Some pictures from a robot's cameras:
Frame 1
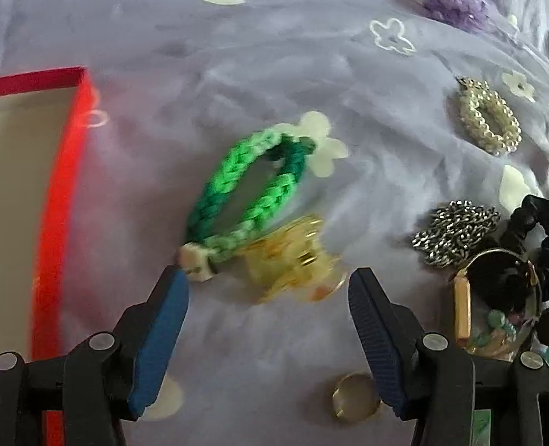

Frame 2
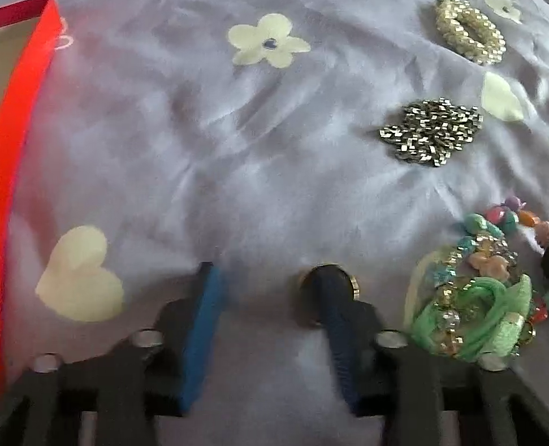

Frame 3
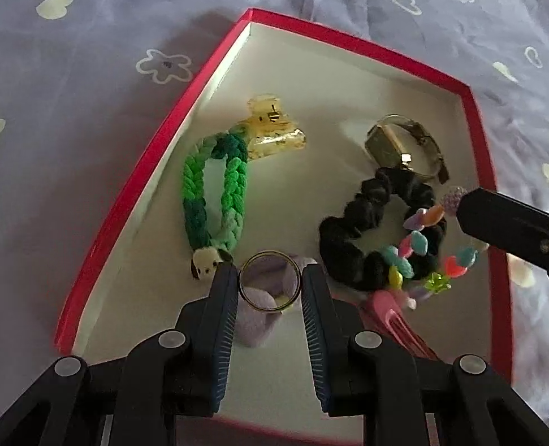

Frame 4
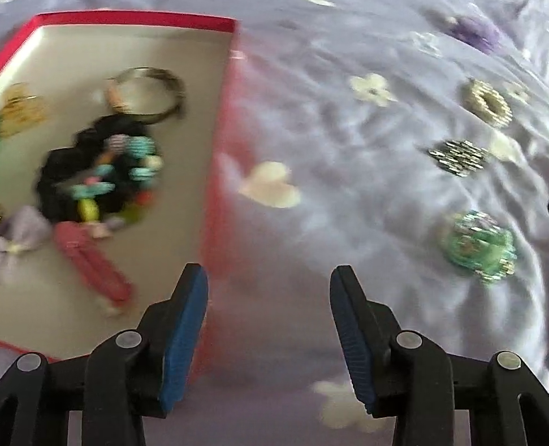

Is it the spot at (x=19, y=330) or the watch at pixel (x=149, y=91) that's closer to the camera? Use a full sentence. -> Depth-wise, of the spot at (x=19, y=330) and the watch at pixel (x=149, y=91), the nearer is the spot at (x=19, y=330).
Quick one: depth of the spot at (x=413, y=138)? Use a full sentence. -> Measured from the camera, the spot at (x=413, y=138) is 26.9 cm away.
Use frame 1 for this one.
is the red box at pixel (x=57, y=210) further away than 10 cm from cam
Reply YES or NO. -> YES
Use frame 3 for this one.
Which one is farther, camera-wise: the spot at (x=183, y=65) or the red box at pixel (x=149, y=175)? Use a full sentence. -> In terms of distance to the camera, between the spot at (x=183, y=65) and the red box at pixel (x=149, y=175) the larger belongs to the spot at (x=183, y=65).
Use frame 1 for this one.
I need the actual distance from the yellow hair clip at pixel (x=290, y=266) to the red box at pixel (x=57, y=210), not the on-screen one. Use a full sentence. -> In the real scene, the yellow hair clip at pixel (x=290, y=266) and the red box at pixel (x=57, y=210) are separated by 10.6 cm, point to point.
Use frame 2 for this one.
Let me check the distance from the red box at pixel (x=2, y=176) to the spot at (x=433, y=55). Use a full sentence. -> Between the red box at pixel (x=2, y=176) and the spot at (x=433, y=55), the distance is 23.3 cm.
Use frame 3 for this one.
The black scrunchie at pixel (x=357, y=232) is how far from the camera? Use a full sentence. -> The depth of the black scrunchie at pixel (x=357, y=232) is 17.8 cm.
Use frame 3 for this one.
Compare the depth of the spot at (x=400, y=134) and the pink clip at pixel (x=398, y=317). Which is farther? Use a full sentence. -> Comparing the spot at (x=400, y=134) with the pink clip at pixel (x=398, y=317), the object at greater depth is the spot at (x=400, y=134).
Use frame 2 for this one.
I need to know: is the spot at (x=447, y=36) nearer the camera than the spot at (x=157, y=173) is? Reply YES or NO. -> NO
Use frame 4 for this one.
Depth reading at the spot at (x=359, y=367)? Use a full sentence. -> The camera is separated from the spot at (x=359, y=367) by 8.2 cm.
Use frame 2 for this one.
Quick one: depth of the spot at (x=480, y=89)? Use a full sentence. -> The depth of the spot at (x=480, y=89) is 17.3 cm.
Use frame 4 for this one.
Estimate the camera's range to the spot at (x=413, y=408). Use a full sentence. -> Judging by eye, the spot at (x=413, y=408) is 5.9 cm from the camera.
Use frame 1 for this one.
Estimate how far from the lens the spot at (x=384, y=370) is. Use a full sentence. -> From the lens, the spot at (x=384, y=370) is about 8.0 cm away.
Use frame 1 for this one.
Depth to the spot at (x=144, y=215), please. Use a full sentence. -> Seen from the camera, the spot at (x=144, y=215) lies at a depth of 16.0 cm.
